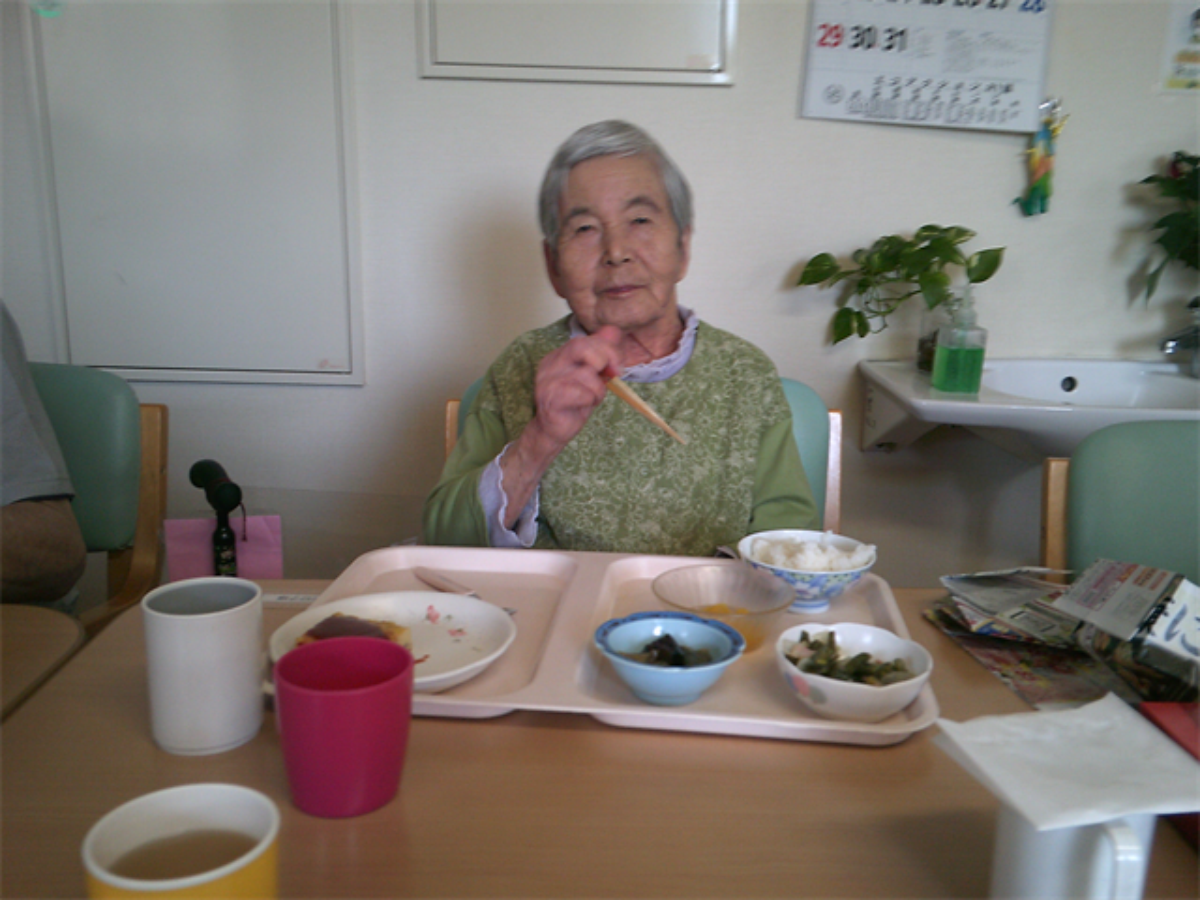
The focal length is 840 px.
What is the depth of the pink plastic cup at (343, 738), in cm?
59.3
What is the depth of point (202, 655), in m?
0.67
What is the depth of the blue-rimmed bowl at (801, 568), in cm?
94.8
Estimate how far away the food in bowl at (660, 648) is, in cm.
76.5
